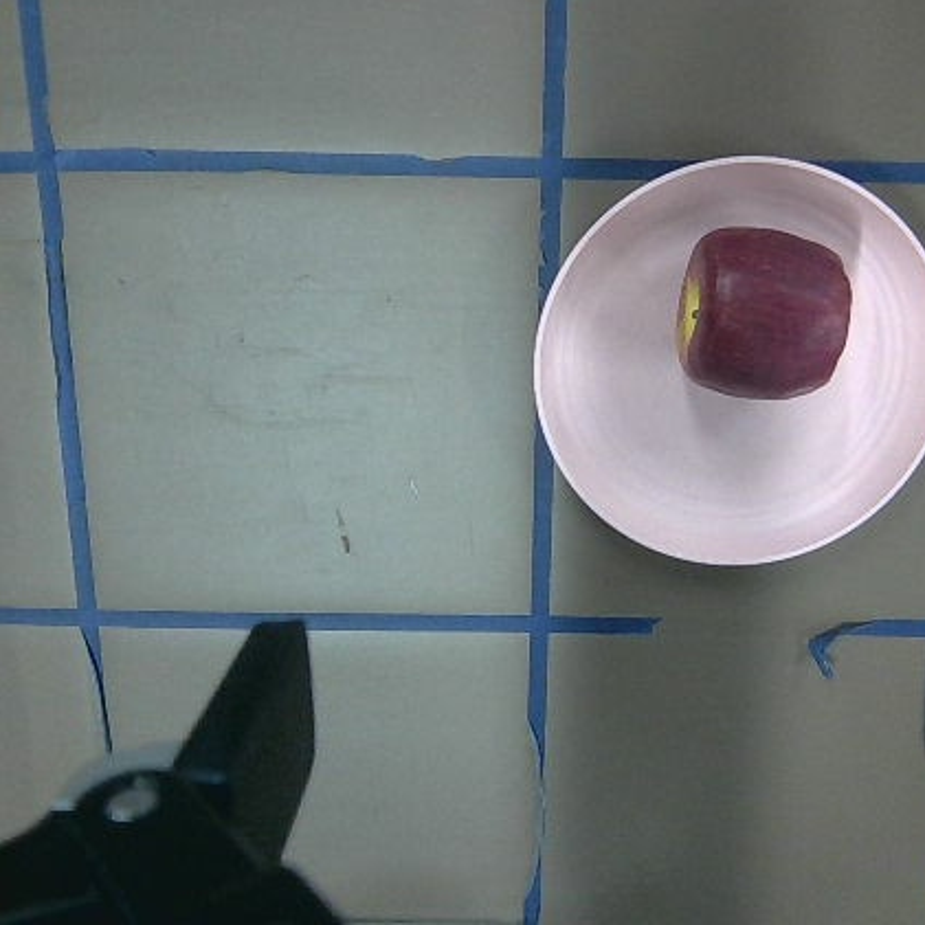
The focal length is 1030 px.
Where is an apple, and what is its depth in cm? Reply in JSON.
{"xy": [767, 293], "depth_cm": 42.5}
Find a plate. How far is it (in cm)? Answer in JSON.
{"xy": [717, 480], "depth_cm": 52.2}
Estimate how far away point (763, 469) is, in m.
0.522
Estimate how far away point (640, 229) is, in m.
0.484
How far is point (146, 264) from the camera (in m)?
0.499
